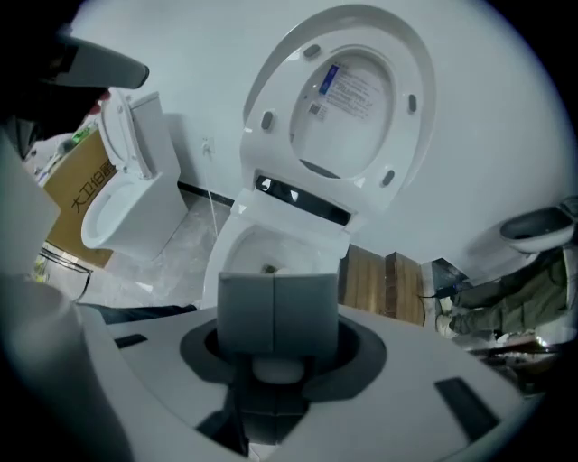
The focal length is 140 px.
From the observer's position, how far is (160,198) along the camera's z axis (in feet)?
1.69

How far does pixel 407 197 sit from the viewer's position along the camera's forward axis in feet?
1.53

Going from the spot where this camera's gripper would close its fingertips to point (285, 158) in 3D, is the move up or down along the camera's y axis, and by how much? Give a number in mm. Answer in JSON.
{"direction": "up", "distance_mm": 221}

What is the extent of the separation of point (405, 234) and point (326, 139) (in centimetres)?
72.7

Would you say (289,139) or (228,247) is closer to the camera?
(289,139)

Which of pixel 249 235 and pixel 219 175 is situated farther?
pixel 219 175

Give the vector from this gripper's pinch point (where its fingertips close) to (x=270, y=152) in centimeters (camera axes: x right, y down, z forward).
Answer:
(-2.9, -23.4, 17.6)

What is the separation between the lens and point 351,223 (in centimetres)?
38.5

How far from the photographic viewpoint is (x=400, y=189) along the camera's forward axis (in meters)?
0.26

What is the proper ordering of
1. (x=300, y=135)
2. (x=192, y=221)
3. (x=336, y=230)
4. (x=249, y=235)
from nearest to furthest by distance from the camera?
(x=300, y=135), (x=336, y=230), (x=249, y=235), (x=192, y=221)

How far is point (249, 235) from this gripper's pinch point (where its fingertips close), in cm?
40.9

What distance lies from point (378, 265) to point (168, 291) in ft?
4.37

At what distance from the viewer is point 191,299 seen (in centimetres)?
60.0

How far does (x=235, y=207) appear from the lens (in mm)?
417

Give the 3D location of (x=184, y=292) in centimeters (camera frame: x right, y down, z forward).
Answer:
(-54.9, 32.3, 60.4)

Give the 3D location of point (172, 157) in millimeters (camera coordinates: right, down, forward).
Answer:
(-531, -351, 477)

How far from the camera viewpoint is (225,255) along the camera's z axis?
1.220 ft

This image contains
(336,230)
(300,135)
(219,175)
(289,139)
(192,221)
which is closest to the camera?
(289,139)

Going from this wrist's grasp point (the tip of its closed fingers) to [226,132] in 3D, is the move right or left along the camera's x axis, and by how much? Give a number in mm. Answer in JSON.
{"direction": "left", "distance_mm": 239}

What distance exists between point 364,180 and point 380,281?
0.82 m

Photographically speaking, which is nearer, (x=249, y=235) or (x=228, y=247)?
(x=228, y=247)

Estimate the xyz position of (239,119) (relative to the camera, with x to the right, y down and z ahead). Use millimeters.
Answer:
(-171, -418, 404)

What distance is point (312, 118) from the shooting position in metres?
0.28

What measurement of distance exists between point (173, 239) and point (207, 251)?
0.801ft

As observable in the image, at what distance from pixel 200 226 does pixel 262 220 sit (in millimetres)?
601

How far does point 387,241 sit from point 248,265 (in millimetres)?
823

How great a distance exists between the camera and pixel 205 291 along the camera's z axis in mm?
317
